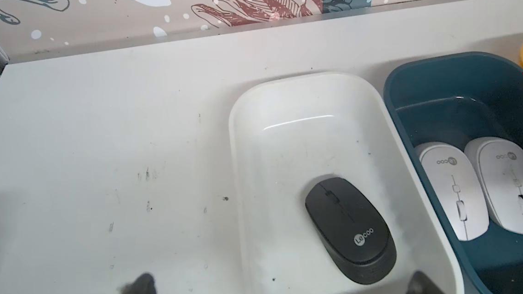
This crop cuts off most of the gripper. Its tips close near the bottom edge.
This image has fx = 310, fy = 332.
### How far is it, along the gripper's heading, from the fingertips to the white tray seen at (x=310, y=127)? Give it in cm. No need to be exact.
27cm

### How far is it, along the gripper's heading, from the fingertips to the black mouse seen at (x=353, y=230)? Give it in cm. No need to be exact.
14cm

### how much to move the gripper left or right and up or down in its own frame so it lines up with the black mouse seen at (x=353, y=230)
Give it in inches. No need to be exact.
right by 3in and down by 5in

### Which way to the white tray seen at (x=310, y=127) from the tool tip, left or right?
right

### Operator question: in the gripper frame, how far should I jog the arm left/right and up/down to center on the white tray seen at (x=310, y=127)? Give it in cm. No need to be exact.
right by 4cm and down by 10cm

